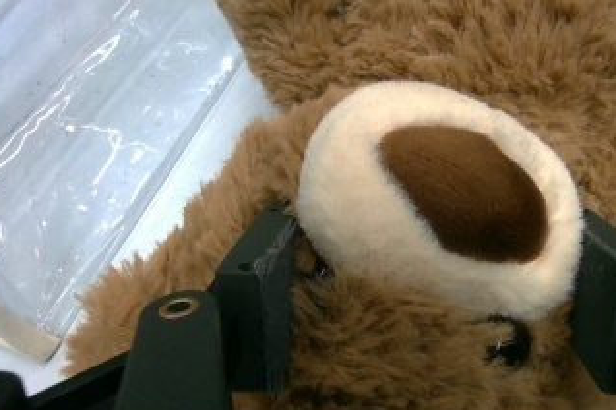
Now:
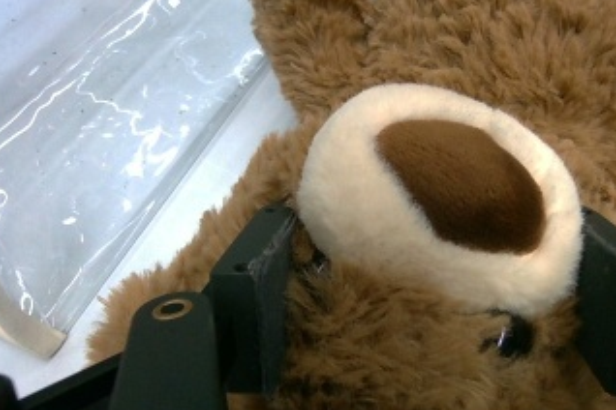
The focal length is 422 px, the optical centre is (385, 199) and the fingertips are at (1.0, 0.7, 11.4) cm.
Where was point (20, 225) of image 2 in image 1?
[15, 243]
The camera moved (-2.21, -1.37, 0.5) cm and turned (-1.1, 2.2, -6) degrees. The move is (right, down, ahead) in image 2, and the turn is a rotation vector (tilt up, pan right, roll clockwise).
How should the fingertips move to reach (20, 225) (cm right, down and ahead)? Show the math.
Same point in image 1: (15, 243)
Lens distortion: small
With the camera's turn undone = (15, 243) rotated by (1.1, -2.2, 6) degrees = (-17, 195)
Parallax in x = -17 − 20 = -37 px
Pixels from centre = -17 − 385 = -402 px
Depth = (focal length × move right − pixels from centre × move ahead) ÷ parallax = (422 × (-2.21) − (-402) × 0.5) ÷ (-37) = (-932.62 − (-201)) ÷ (-37) = -731.62 ÷ (-37) = 19.8 cm
Right of the camera ≈ -17.3 cm
Down from the camera ≈ 1.2 cm
From the fingertips = (right, down, depth) − fingertips = (-17.3, 1.2, 19.8) − (1.0, 0.7, 11.4) = (-18.3, 0.5, 8.4) cm
If I closed now, would that point be between the fingertips? no
